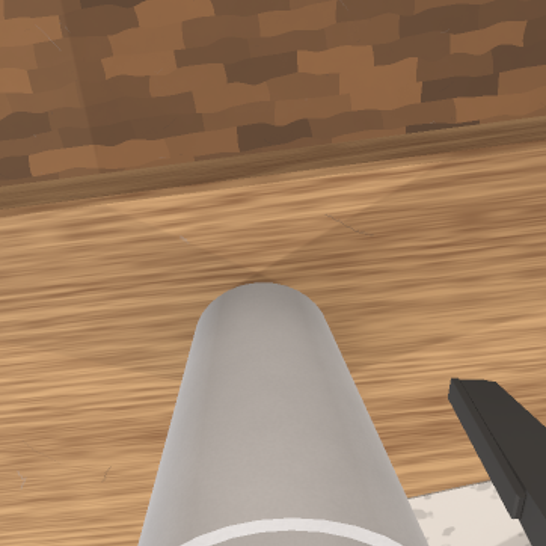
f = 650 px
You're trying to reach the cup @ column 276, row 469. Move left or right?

With the gripper as reference, the cup @ column 276, row 469 sits to the right.

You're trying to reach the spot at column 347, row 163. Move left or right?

With the gripper as reference, the spot at column 347, row 163 sits to the right.

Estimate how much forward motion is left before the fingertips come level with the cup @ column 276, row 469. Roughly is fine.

The gripper's remaining advance to be level with the cup @ column 276, row 469 is 1cm.

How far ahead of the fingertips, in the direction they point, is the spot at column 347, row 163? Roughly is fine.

Looking down the gripper's axis, the fingertips are behind the spot at column 347, row 163 by 11cm.

